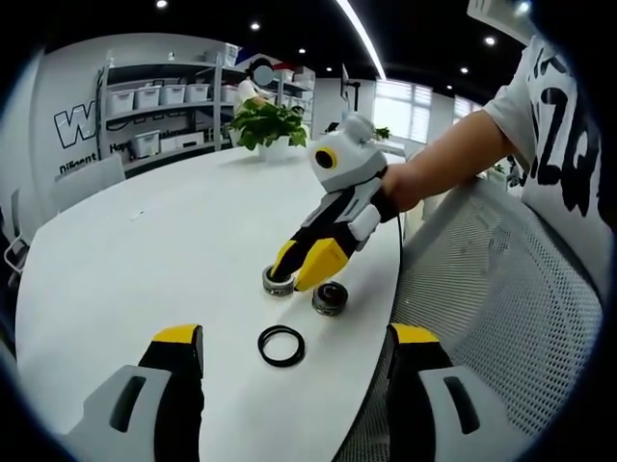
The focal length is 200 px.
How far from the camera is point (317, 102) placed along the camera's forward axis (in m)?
4.757

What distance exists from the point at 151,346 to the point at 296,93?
5.055m

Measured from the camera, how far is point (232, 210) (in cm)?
44.5

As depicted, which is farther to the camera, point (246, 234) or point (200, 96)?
point (200, 96)

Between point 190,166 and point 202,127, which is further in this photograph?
point 202,127

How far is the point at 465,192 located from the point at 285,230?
328 millimetres

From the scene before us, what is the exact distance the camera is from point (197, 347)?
0.080 metres

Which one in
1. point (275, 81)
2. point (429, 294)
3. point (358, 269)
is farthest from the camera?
point (275, 81)

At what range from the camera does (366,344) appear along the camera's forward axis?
189 mm

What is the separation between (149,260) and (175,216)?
0.546 ft

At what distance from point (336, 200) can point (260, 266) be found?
5.65 inches

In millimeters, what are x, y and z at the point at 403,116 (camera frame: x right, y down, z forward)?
(2573, -3053, 4216)

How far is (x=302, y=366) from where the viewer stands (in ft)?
0.546

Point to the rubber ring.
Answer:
[281, 345]

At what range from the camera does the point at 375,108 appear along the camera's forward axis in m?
4.449

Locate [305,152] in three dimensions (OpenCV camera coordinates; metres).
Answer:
(0.005, -0.507, 1.196)

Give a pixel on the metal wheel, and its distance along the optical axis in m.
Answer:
(330, 297), 0.224 m

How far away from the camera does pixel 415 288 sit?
0.858 ft

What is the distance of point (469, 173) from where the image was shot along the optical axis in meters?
0.226
